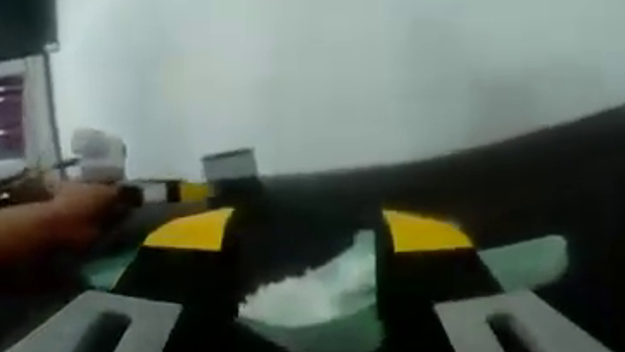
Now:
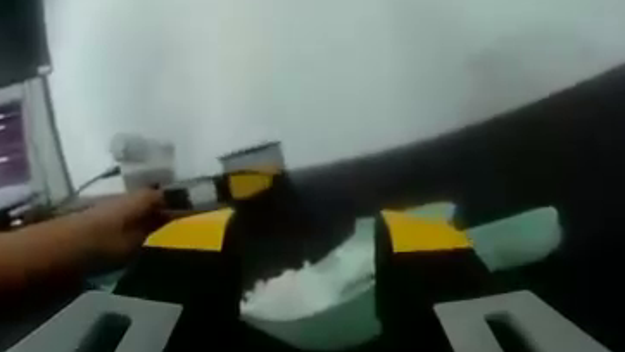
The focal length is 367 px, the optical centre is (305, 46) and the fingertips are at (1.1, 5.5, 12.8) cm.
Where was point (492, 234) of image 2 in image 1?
[500, 258]
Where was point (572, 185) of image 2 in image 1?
[579, 216]
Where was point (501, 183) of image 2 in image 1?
[505, 208]
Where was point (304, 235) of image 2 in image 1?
[300, 242]
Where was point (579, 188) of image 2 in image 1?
[587, 220]
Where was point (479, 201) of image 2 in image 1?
[484, 225]
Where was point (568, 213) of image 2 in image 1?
[577, 242]
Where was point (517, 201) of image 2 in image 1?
[523, 227]
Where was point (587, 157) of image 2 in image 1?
[593, 190]
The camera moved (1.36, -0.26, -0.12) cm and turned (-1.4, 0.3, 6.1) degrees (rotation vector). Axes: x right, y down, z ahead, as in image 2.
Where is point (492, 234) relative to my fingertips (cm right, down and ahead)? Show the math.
Same point in image 1: (500, 258)
Lens distortion: too large to triangulate
Depth by eye ≈ 14.1 cm
Right of the camera ≈ 8.9 cm
Down from the camera ≈ 8.9 cm
Offset = (right, down, depth) - fingertips = (8.9, 8.9, 14.1) - (1.1, 5.5, 12.8) = (7.8, 3.4, 1.3) cm
Between the fingers? no
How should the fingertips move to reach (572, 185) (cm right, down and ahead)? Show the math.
Same point in image 1: (579, 216)
Lens distortion: too large to triangulate
Depth by eye ≈ 19.2 cm
Right of the camera ≈ 18.7 cm
Down from the camera ≈ 9.7 cm
Offset = (right, down, depth) - fingertips = (18.7, 9.7, 19.2) - (1.1, 5.5, 12.8) = (17.6, 4.2, 6.4) cm
Between the fingers? no
